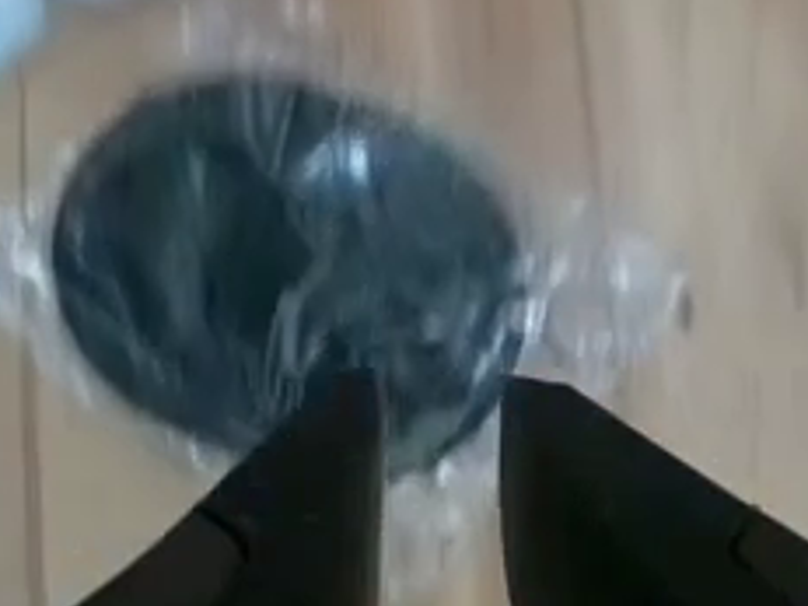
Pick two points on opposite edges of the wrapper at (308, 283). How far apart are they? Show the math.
True size ≈ 8.6 cm
Endpoints: (196, 464), (415, 114)
Size in the image = √((415 − 196)² + (464 − 114)²) = 413 px
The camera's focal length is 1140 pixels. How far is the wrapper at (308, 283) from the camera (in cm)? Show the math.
Depth = focal length × true size / size in the image = 1140 × 8.6 / 413 = 23.7 cm
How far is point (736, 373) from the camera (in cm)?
24.4
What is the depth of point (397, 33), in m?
0.247
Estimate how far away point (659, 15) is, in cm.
25.2
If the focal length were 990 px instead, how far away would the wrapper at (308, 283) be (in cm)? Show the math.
Depth = focal length × true size / size in the image = 990 × 8.6 / 413 = 20.6 cm
